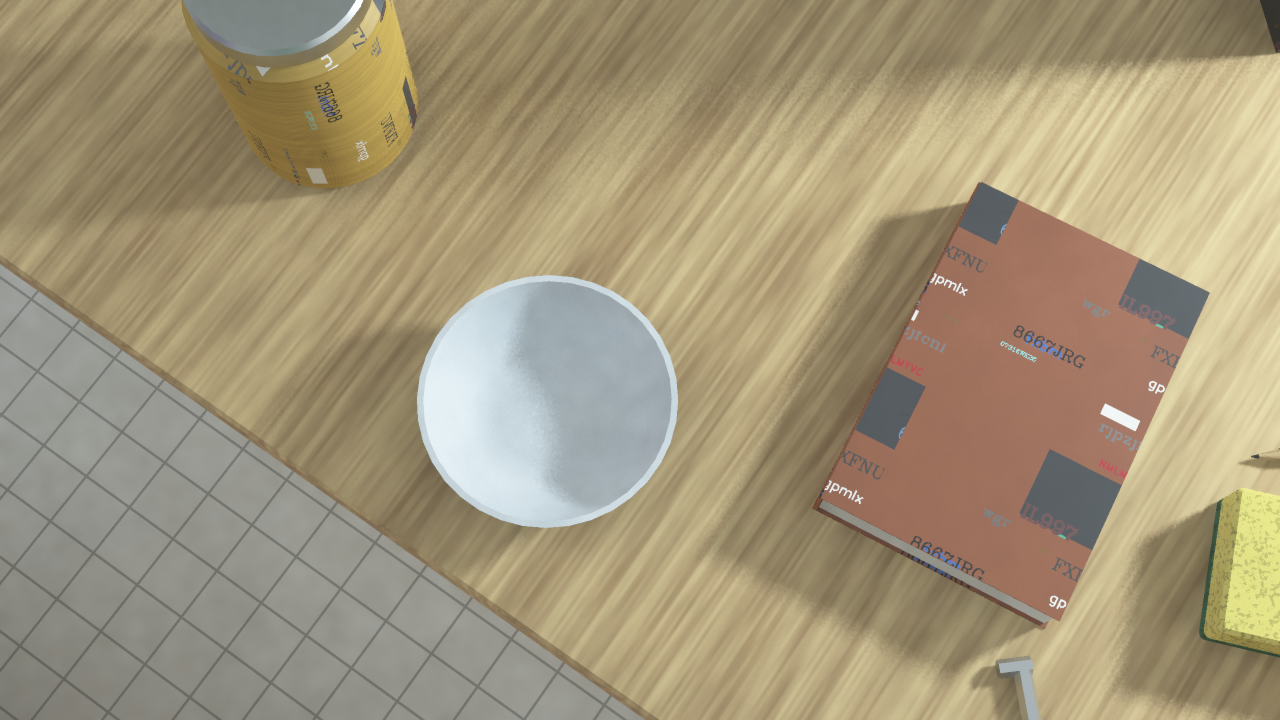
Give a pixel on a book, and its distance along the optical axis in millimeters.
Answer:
(1013, 405), 785 millimeters

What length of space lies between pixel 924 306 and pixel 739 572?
0.506 feet

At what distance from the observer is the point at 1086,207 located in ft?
2.766

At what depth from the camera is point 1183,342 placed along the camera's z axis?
79.4 cm

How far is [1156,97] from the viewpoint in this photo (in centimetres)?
86.0

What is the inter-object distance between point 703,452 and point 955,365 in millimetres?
127

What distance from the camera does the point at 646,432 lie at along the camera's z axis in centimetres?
79.2

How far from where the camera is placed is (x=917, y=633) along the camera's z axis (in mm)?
783

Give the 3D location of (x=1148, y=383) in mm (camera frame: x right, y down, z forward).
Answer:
(240, 11, 789)

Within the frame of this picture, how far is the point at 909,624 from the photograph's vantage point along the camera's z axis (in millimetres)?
784

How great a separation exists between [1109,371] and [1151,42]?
0.193 meters

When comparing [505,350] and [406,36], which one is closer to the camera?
[505,350]

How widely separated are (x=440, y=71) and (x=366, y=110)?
0.314 feet

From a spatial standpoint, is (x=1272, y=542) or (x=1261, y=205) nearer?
(x=1272, y=542)

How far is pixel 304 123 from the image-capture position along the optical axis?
760 millimetres

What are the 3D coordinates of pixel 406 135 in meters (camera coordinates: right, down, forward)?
(-0.117, -0.112, 0.836)

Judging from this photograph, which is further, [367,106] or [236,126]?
[236,126]

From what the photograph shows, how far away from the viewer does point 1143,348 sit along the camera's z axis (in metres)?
0.793
